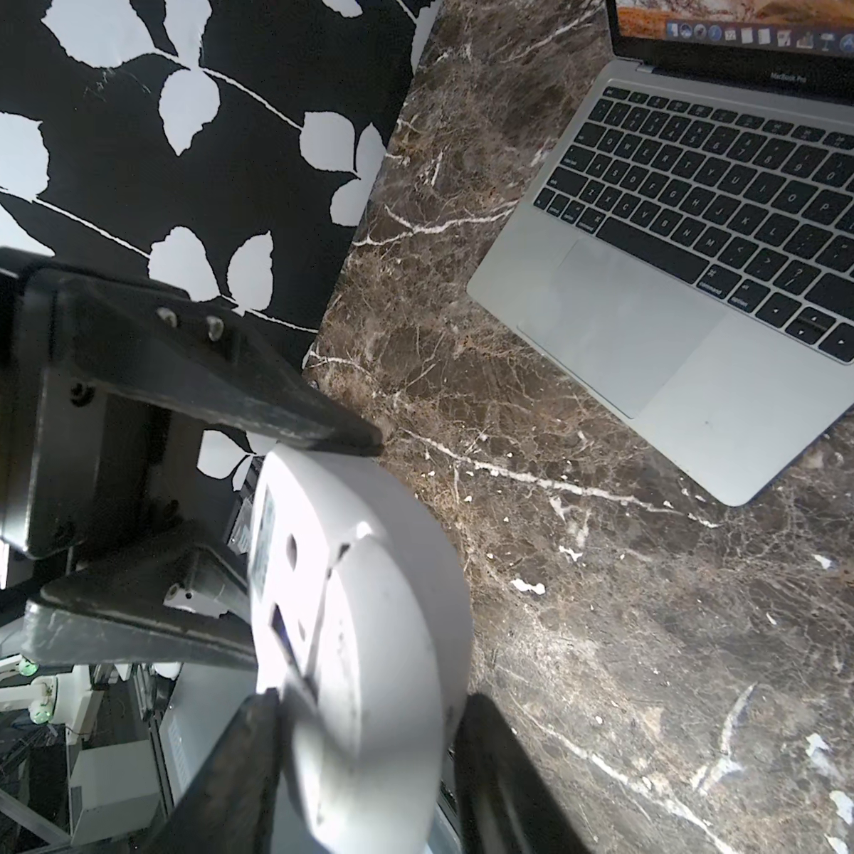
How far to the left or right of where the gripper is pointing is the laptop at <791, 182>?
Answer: About 10.5 inches right, I think.
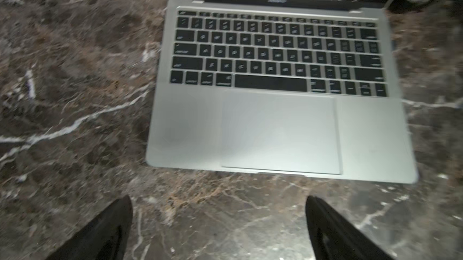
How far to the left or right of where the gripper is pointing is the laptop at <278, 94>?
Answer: About 3.0 inches right, I think.
